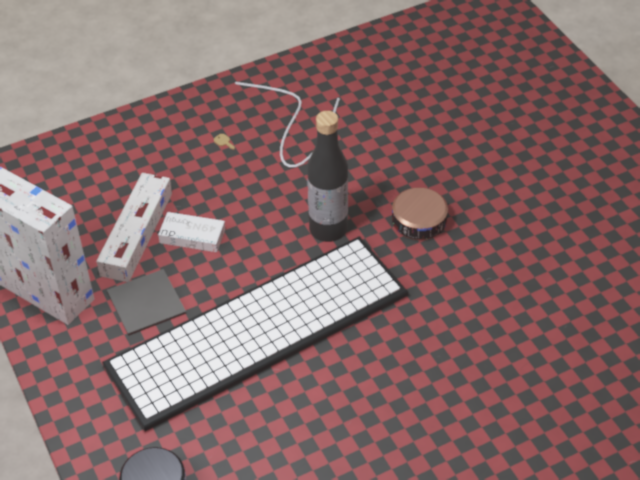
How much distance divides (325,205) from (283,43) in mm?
1708

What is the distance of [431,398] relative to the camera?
1.71m

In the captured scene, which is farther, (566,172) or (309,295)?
(566,172)

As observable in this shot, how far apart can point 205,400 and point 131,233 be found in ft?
1.01

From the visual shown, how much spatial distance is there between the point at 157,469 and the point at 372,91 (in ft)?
2.68

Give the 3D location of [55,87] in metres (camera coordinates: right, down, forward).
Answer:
(-0.716, -0.413, 3.360)

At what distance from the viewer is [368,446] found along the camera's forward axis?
5.448ft

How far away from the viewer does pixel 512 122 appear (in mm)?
2070

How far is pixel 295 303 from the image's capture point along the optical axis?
180.1cm

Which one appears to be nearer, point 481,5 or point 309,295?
point 309,295

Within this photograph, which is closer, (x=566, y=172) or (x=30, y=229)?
(x=30, y=229)

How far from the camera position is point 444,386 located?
1723 millimetres

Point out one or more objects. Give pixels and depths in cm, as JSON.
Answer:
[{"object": "bottle", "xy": [327, 182], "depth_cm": 180.2}, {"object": "box", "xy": [134, 227], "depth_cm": 187.6}]

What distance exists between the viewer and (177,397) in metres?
1.70

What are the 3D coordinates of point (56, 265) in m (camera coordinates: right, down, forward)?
(-0.363, 0.035, 1.709)

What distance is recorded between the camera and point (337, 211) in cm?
185.4

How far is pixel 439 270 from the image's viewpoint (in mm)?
1861

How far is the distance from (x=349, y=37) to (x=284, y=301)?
623mm
